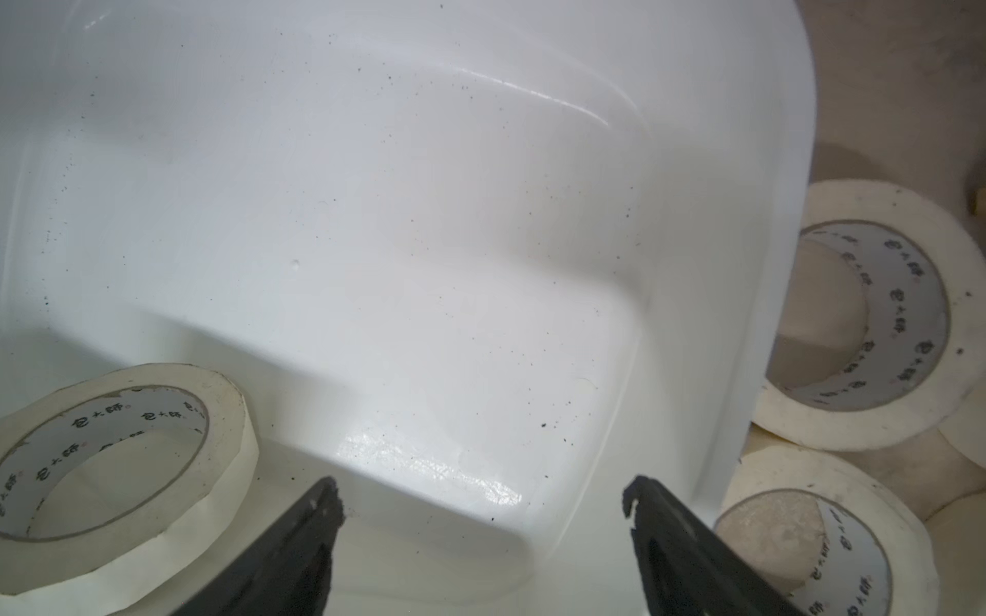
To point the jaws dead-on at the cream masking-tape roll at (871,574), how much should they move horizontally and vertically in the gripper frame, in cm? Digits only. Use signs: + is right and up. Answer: [18.0, -9.0]
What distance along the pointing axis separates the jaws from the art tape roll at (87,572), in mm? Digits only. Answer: 19
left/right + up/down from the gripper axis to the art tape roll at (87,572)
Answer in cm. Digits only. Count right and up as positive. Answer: [-16.8, -7.0]
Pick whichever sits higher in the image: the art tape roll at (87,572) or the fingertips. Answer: the fingertips
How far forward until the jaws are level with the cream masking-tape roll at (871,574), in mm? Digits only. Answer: 32
